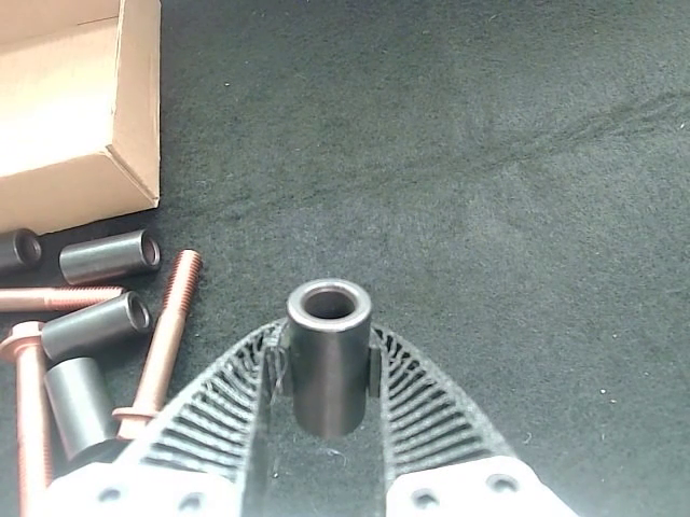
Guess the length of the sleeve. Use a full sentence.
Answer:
A ruler laid along the sleeve would read about 4.1 centimetres.
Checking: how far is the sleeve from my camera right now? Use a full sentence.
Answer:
By my estimate, the sleeve is 11.3 centimetres from the camera.
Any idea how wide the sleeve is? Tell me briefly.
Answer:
The sleeve measures 2.0 centimetres across.
